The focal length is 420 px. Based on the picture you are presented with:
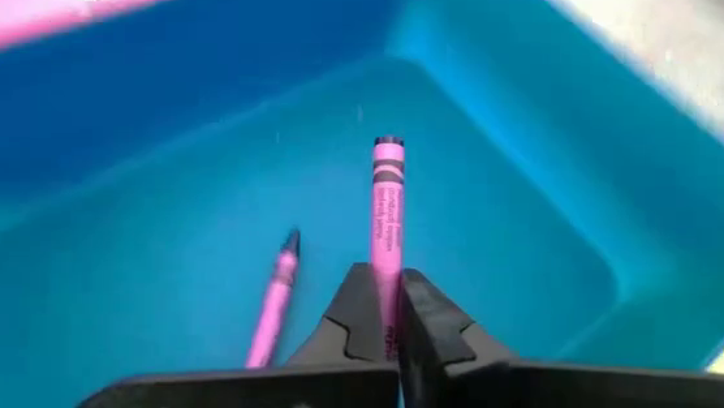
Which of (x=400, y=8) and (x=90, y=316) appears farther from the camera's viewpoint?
(x=400, y=8)

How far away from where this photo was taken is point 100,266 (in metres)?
0.157

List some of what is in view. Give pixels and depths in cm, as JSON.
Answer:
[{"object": "pink crayon", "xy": [386, 222], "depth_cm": 10.4}, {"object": "teal tray", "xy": [551, 228], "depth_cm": 19.0}]

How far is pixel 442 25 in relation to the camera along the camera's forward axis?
0.714 ft

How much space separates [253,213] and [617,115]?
16.0cm

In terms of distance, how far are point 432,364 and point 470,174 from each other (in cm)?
14.6

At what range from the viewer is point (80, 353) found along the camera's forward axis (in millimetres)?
141

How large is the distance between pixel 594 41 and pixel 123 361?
0.216 metres

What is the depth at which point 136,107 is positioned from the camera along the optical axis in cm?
16.4

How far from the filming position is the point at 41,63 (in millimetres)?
132

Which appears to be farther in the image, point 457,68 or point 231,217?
point 457,68

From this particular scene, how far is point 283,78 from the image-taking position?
0.203m

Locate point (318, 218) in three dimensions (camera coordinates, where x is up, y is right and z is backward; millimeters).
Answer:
(-6, -19, -179)

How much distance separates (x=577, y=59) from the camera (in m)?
0.184

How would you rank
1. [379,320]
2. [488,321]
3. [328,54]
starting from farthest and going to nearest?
[328,54] → [488,321] → [379,320]

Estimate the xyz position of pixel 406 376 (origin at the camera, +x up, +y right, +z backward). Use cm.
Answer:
(-3.3, 0.9, -8.1)

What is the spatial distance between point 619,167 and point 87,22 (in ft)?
0.708

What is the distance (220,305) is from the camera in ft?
0.511
